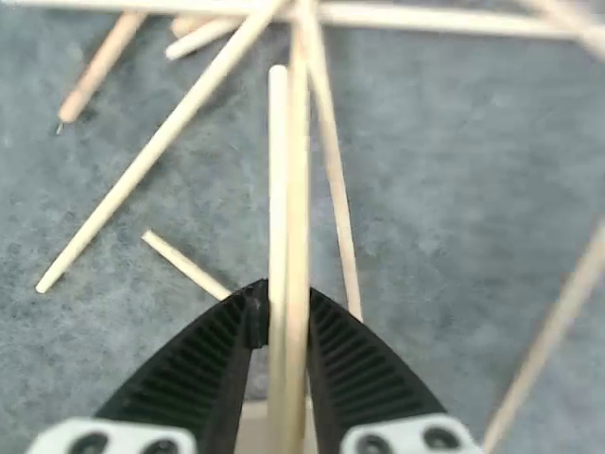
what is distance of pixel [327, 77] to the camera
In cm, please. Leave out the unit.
14.8

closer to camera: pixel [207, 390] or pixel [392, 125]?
pixel [207, 390]

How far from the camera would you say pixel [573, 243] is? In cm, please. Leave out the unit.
18.1

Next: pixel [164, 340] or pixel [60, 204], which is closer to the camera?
pixel [60, 204]

